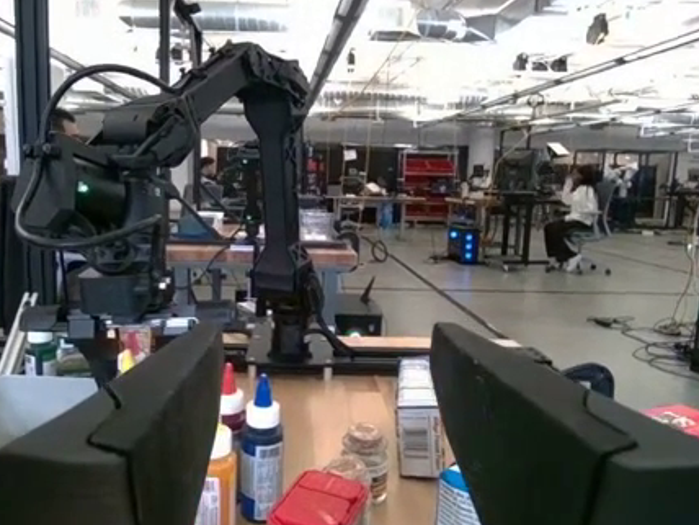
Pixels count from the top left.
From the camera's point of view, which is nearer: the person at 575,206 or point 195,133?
Closer: point 195,133
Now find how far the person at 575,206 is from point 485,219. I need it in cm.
~85 cm
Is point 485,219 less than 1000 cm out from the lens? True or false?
true
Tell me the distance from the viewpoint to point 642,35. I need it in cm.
The camera is 521 cm from point 642,35.
